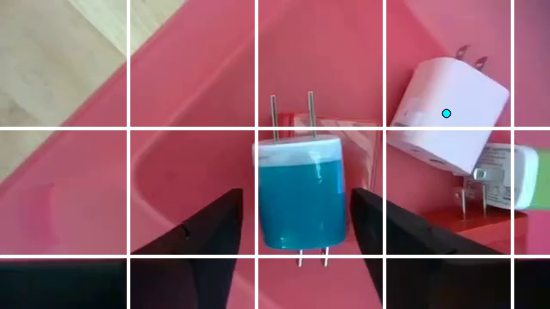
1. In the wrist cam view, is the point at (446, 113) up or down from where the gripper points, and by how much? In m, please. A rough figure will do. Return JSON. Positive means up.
{"up_m": 0.03}
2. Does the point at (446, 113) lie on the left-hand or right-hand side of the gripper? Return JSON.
{"estimate": "right"}
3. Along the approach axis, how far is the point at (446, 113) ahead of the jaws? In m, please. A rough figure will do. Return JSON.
{"estimate_m": 0.03}
